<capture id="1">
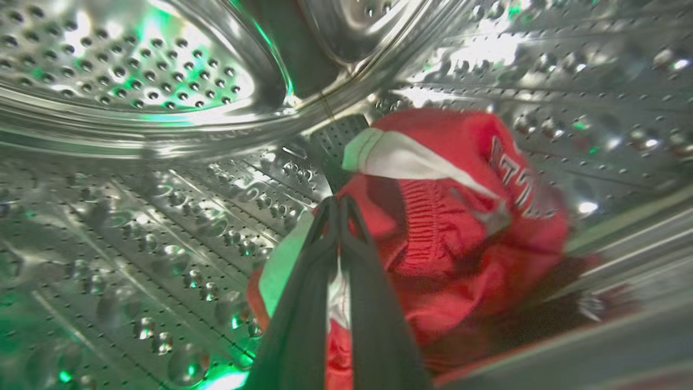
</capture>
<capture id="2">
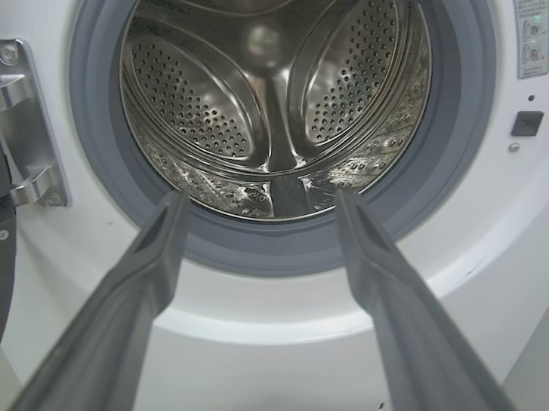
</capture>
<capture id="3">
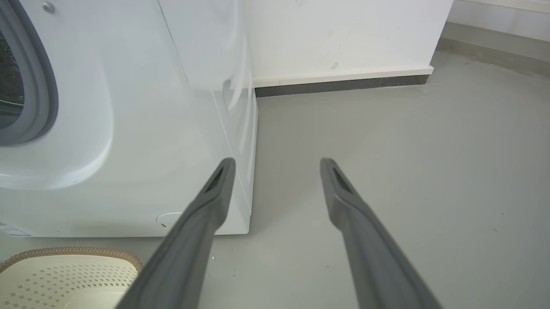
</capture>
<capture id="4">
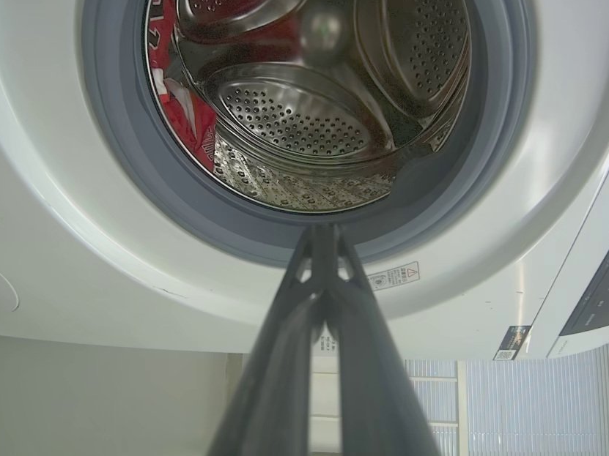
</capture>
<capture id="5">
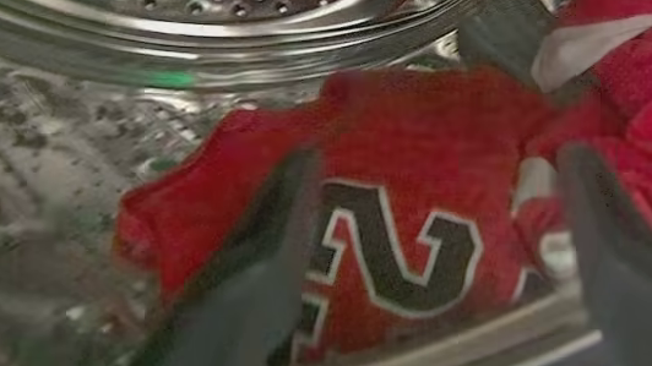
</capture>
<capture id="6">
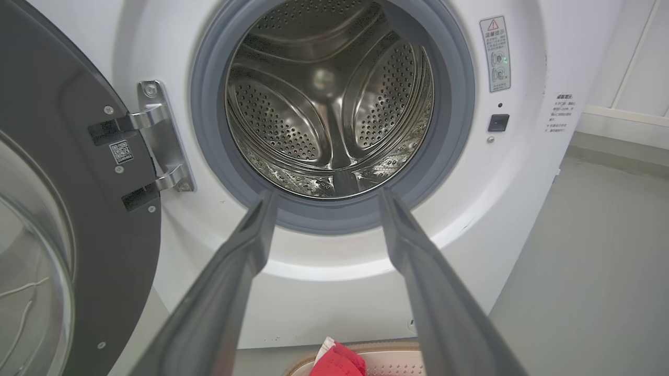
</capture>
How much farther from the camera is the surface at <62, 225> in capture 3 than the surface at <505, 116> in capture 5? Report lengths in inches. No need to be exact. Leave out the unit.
5
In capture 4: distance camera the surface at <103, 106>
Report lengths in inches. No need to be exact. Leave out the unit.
12
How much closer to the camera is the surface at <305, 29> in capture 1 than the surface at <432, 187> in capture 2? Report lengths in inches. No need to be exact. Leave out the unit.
3
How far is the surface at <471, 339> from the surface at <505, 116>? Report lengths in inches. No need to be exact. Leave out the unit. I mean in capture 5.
5
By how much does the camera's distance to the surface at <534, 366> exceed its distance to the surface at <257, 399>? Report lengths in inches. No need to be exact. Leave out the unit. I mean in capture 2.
7
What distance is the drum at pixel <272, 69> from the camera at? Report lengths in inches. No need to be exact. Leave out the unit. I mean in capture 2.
26
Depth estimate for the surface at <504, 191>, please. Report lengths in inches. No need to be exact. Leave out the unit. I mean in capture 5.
10
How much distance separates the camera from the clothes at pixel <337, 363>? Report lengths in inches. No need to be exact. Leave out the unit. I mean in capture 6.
15
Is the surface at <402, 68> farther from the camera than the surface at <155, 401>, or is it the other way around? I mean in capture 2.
surface at <402, 68>
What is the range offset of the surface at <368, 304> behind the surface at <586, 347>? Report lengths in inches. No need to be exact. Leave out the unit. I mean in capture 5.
2
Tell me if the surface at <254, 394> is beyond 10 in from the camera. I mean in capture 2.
Yes.
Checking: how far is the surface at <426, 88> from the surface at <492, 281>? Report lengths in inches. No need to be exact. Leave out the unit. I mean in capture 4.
16
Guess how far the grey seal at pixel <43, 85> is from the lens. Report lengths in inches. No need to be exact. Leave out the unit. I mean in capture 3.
9
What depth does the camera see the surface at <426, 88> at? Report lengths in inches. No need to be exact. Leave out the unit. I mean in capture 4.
24
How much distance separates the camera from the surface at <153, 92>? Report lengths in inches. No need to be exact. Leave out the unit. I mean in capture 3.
8
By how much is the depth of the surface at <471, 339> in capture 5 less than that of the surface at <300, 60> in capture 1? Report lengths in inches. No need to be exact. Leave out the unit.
4
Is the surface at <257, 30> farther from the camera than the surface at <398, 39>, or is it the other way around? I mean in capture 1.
surface at <398, 39>
